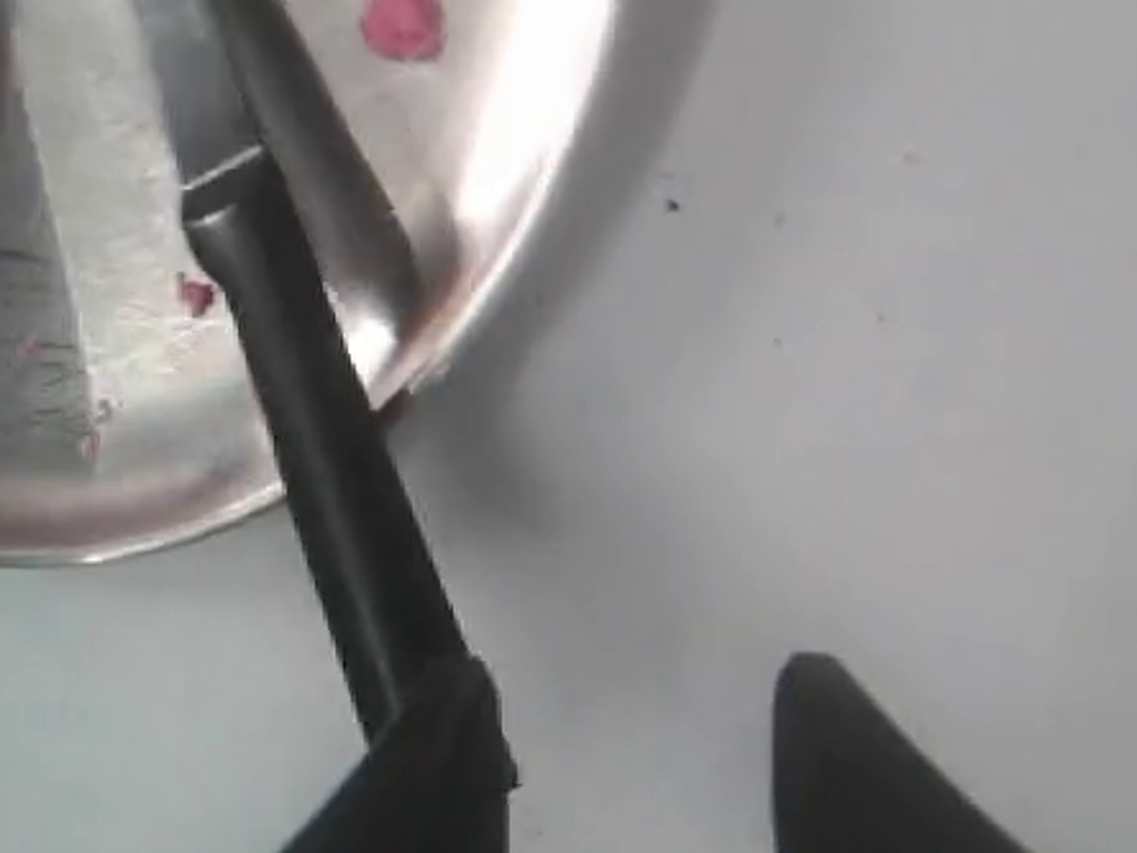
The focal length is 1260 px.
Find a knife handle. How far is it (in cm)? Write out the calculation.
Pixel: (385, 600)
Edge pixels: (278, 460), (377, 424)
Size in pixels = √((377 - 278)² + (460 - 424)²) = 105 px
True size ≈ 1.6 cm
Distance = focal length · true size / size in pixels = 1260 · 1.6 / 105 = 19.2 cm
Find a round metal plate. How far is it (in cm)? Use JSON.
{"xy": [14, 403], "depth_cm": 25.5}
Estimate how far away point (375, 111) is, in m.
0.231
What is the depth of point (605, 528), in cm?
23.6
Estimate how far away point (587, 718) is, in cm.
24.3
